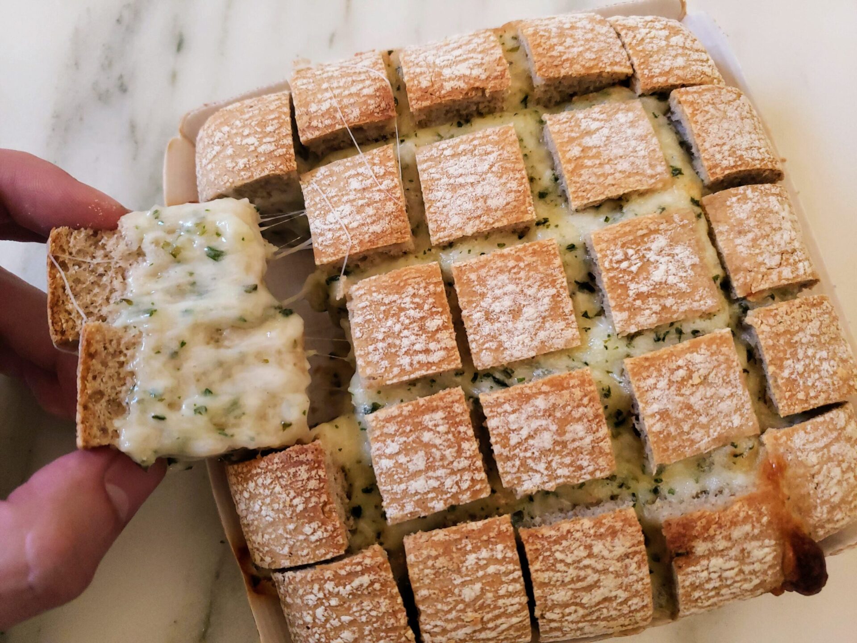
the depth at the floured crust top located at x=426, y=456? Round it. roughly 21 centimetres
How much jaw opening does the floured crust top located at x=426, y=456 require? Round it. roughly 3 centimetres
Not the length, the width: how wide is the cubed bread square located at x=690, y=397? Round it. roughly 4 centimetres
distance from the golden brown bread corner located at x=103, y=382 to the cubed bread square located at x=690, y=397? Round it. roughly 16 centimetres
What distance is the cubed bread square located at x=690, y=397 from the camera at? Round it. roughly 21 centimetres
